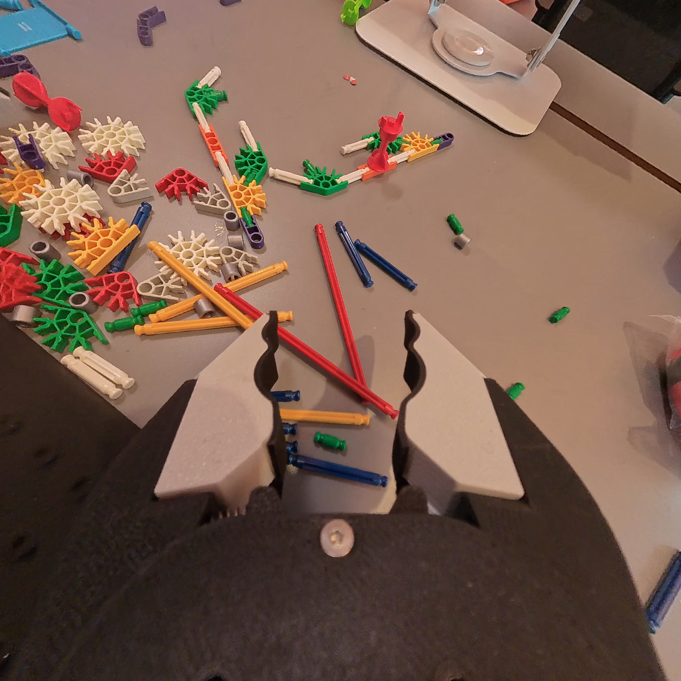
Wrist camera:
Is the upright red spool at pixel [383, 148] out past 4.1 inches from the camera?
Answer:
Yes
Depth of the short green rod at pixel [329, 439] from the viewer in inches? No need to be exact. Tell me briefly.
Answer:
Around 6 inches.
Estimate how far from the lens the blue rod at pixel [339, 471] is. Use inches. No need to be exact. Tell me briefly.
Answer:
About 6 inches from the camera.
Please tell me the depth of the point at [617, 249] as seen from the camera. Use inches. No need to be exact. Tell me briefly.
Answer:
Roughly 10 inches.
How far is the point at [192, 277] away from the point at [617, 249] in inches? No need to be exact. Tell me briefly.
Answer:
About 14 inches apart.
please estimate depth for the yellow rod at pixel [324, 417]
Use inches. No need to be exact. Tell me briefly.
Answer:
6 inches.
